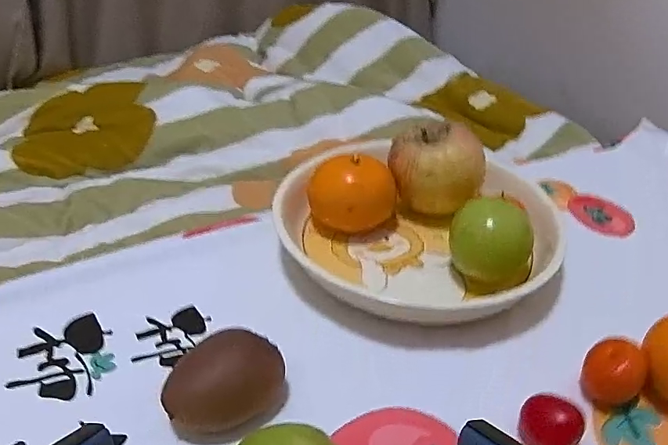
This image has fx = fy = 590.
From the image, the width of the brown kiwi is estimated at 46 mm.
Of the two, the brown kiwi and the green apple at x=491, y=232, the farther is the green apple.
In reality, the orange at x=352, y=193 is 61 mm wide.
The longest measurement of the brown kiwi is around 64 mm.
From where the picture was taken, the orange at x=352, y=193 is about 378 mm away.
